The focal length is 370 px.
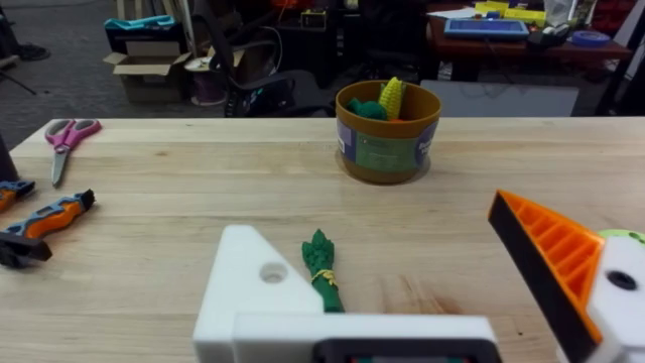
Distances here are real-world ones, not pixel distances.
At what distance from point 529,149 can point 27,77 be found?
3922 millimetres

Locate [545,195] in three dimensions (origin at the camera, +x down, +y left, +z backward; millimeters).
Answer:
(13, -293, -476)

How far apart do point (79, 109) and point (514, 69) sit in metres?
2.76

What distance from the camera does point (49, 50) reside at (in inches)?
146.49

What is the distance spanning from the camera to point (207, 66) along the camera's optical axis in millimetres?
2609

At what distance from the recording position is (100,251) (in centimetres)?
40.3

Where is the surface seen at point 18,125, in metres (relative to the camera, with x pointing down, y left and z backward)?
(-0.392, 1.983, -2.415)

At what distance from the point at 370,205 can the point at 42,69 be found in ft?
12.93

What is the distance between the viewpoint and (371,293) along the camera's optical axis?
1.163 feet

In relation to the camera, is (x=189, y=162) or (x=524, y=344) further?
(x=189, y=162)

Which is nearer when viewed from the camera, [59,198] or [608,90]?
[59,198]

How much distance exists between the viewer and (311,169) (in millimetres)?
530

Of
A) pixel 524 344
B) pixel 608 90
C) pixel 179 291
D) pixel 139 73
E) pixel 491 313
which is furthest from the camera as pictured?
pixel 139 73

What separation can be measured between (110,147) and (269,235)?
0.34 m

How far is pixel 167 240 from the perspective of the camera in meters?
0.42

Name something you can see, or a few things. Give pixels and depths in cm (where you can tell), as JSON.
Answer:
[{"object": "dark-green vegetable", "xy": [325, 267], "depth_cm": 35.4}, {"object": "bare white holder", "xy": [256, 292]}, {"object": "olive-brown bucket", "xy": [388, 131], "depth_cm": 43.7}]

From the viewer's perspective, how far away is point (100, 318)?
33.6 centimetres

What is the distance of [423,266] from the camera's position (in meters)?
0.38
